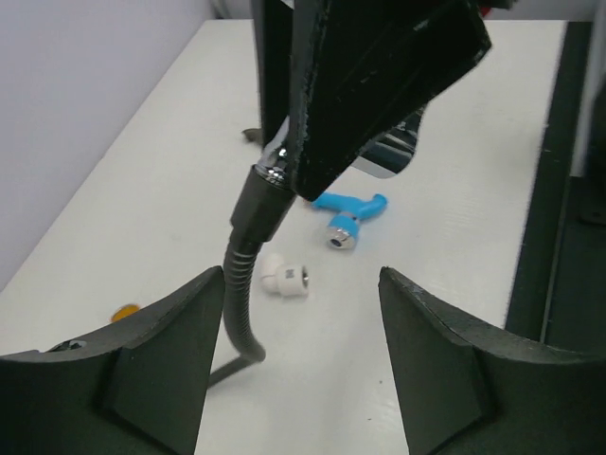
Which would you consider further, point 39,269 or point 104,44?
point 104,44

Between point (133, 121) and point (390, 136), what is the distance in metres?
0.694

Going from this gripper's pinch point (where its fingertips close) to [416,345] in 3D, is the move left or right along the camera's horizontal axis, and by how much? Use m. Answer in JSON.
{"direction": "right", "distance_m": 0.032}

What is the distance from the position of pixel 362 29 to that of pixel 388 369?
350mm

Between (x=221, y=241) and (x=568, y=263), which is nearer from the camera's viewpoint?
(x=568, y=263)

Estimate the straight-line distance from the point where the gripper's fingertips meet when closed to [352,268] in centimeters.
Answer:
30.7

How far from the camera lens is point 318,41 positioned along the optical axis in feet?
0.343

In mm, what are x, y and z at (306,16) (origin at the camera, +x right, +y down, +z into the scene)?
(0, -61, 105)

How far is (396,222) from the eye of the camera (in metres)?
0.464

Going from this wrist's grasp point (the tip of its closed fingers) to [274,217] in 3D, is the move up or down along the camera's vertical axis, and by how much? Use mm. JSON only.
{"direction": "up", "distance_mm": 23}

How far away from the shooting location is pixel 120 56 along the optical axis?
2.219ft

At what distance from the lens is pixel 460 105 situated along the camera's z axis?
0.526 m

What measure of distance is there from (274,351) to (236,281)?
28.4cm

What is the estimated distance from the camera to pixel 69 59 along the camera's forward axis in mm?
600

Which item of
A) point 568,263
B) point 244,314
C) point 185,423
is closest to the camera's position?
point 185,423

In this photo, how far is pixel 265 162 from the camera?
0.142 metres

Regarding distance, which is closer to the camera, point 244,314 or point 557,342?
point 244,314

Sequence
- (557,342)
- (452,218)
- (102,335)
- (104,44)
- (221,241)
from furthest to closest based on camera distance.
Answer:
(104,44)
(221,241)
(452,218)
(557,342)
(102,335)

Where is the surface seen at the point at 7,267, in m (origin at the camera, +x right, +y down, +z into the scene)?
(-0.479, 0.055, 0.589)

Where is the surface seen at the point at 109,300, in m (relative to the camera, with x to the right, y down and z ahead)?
(-0.277, 0.096, 0.522)

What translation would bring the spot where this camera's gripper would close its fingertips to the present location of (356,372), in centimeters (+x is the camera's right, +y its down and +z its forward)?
(5.6, 13.0, 24.3)

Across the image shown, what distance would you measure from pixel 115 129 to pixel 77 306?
35.0 centimetres

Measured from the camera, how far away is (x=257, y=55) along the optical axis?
0.451ft

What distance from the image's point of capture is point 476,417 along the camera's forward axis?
67mm

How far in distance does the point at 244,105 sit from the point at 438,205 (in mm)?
381

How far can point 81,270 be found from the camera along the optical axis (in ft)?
1.845

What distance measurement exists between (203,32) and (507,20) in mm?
601
